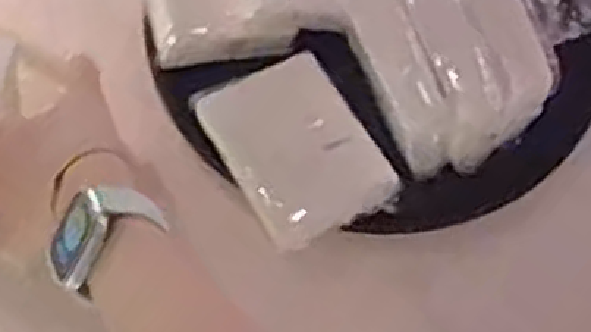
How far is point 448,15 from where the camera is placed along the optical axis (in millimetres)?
656

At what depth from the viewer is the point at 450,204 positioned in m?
0.71

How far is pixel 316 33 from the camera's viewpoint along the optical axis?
0.74 meters

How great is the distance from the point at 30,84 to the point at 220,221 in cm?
15.9

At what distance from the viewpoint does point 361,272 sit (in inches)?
26.82

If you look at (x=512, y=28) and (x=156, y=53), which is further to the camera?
(x=156, y=53)

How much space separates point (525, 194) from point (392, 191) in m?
0.10

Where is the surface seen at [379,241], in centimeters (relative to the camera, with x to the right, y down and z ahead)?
(5.8, 5.2, 68.7)

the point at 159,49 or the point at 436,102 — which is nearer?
the point at 436,102

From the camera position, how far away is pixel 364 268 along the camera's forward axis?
0.68 metres

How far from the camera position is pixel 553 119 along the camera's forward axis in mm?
705

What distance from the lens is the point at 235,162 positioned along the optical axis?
68.9cm

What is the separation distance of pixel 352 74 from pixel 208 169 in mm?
125

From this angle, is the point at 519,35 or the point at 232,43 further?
the point at 232,43

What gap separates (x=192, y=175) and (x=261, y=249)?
0.268ft

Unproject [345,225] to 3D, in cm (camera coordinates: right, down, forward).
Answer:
(3.4, 4.1, 68.0)

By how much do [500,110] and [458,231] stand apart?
9.7 centimetres

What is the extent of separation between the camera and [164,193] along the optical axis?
28.02 inches

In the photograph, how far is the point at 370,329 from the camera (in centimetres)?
67.2

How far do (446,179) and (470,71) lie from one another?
9.8cm

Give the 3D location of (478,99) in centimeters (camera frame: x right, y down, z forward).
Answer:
(11.9, -4.3, 64.2)
